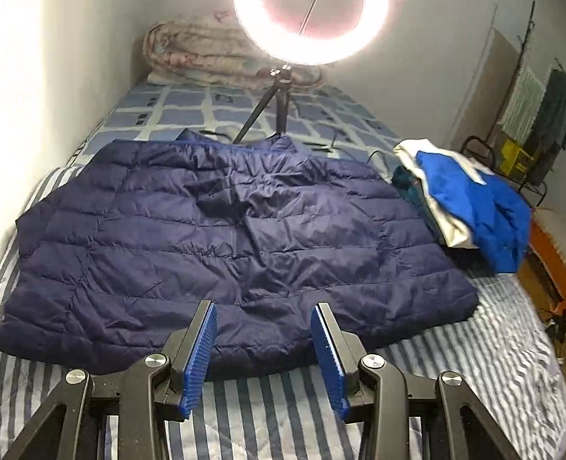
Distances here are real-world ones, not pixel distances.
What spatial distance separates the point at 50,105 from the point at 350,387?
0.541 metres

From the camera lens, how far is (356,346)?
84 mm

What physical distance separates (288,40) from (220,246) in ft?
1.085

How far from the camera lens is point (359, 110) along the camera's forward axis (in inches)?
42.48

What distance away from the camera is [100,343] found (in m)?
0.175

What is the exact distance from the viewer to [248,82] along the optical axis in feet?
2.949

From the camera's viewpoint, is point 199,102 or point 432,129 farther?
point 432,129

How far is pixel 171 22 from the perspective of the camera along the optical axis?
25.86 inches

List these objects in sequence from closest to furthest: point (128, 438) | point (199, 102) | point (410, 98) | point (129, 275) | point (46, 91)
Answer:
point (128, 438) → point (129, 275) → point (46, 91) → point (199, 102) → point (410, 98)

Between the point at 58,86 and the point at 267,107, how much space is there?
2.000ft

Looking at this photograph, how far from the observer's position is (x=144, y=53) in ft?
2.241

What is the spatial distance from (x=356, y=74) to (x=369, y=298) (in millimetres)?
1534

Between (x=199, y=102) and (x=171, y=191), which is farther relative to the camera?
(x=199, y=102)

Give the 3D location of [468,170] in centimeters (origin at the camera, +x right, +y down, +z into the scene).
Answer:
(40.7, -13.0, 48.7)

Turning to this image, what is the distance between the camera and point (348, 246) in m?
0.342

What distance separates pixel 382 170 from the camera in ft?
2.146

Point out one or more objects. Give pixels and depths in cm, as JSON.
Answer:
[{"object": "rolled quilt", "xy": [207, 52], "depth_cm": 76.9}, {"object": "navy quilted puffer jacket", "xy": [216, 243], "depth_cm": 31.2}, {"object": "tripod", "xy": [309, 8], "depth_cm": 32.1}]

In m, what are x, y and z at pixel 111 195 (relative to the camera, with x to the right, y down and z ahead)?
(-0.234, -0.049, 0.321)
